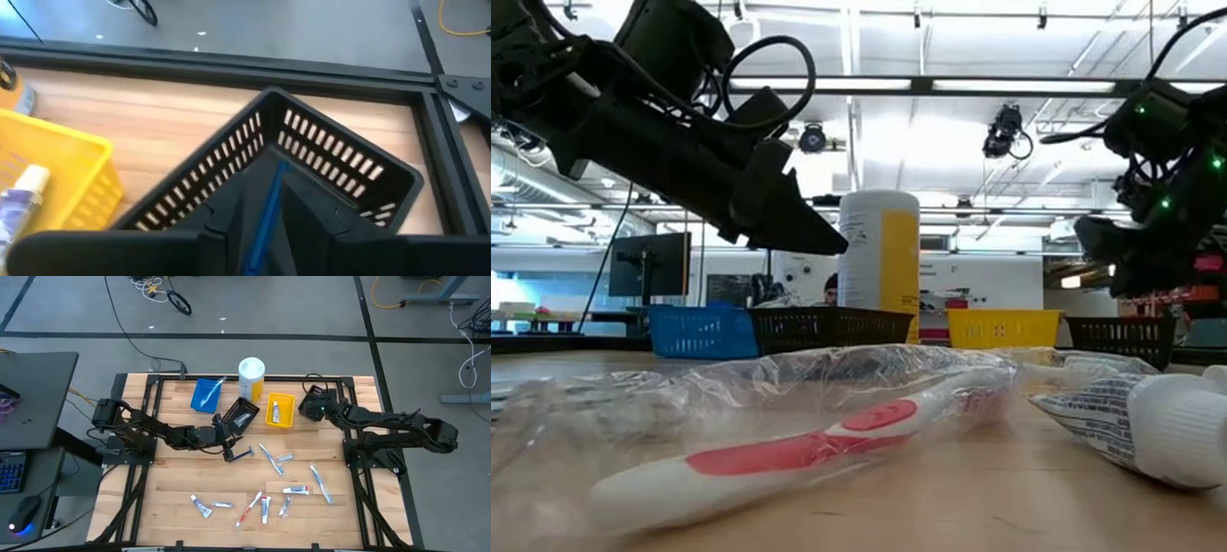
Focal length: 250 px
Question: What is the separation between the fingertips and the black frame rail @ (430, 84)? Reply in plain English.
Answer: From the fingertips, the distance to the black frame rail @ (430, 84) comes to 0.21 metres.

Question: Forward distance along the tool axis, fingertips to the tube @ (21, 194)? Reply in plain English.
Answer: Depth-wise, along the approach, the tube @ (21, 194) lies in front of the fingers by 0.06 metres.

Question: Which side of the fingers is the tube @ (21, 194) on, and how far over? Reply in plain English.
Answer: Taken left-right from the claw, the tube @ (21, 194) is located 0.17 metres left.

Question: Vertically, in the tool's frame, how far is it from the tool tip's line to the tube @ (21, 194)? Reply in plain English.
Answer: To bring the jaws onto the tube @ (21, 194) vertically in the wrist view, the gripper should travel 0.04 metres down.

